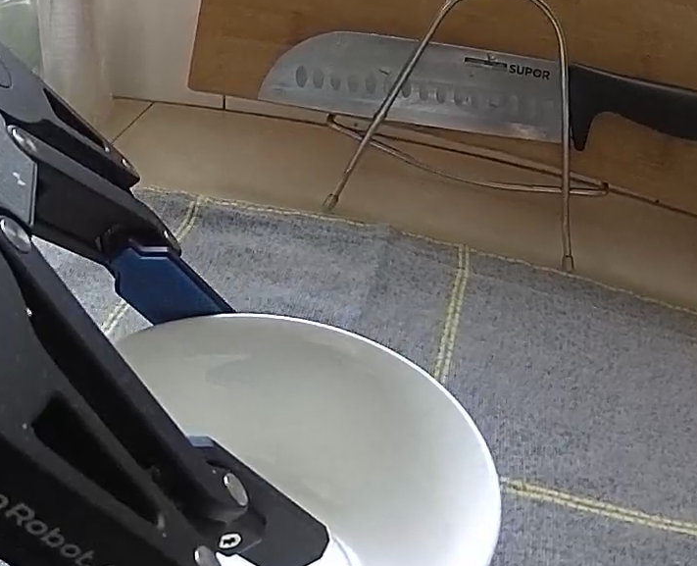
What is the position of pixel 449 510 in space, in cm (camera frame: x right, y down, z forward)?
(2.3, 5.0, 15.7)

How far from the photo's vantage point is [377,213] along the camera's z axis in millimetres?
427

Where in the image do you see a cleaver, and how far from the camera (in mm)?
(436, 95), 393 mm

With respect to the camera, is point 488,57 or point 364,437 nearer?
point 364,437

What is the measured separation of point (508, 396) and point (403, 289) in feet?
0.270

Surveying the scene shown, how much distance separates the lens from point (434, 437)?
16.9 cm

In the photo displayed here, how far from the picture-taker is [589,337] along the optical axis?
14.27 inches

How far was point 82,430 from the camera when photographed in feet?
0.307

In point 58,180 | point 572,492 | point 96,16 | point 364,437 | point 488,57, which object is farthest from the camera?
point 96,16

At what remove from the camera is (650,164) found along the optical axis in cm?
38.7

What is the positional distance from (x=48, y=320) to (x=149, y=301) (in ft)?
0.257

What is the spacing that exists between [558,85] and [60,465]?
1.158 feet

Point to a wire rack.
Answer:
(485, 100)

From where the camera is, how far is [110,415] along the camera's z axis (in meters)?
0.108

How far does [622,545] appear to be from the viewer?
10.22 inches

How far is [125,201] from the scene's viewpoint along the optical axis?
0.574 ft

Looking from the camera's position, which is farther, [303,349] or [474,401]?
[474,401]

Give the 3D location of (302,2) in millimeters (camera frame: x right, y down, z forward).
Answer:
(-23, -162, 396)

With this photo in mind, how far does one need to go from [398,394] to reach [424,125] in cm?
25.4
